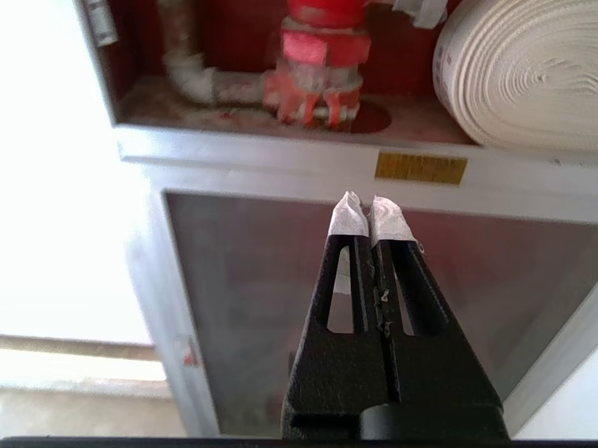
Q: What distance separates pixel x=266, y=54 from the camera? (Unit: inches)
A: I'd say 19.8 inches.
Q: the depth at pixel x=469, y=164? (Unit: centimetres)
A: I'd say 39.7 centimetres.
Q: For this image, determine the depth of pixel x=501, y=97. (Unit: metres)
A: The camera is 0.388 metres from pixel x=501, y=97.
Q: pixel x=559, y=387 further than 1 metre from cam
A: No.
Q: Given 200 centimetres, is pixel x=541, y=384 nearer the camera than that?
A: Yes.
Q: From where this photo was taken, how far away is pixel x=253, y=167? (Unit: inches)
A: Approximately 16.9 inches.
